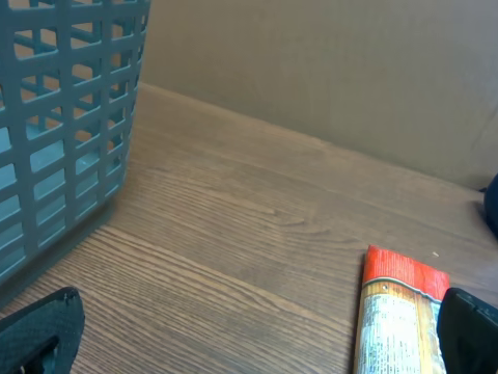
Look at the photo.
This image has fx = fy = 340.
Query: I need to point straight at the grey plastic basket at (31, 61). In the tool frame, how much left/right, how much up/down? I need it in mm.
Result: left 113mm, then up 55mm
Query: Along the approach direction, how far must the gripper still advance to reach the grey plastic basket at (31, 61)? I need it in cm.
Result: approximately 11.0cm
